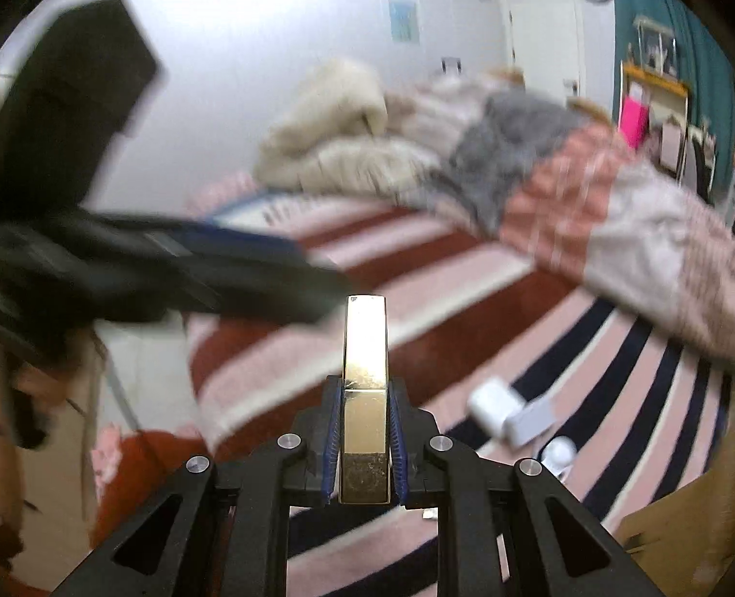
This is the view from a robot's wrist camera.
I wonder if the spot at <277, 167> is further away from the camera than the gold box. Reply YES or NO. YES.
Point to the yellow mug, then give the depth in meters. I don't see any yellow mug in this image.
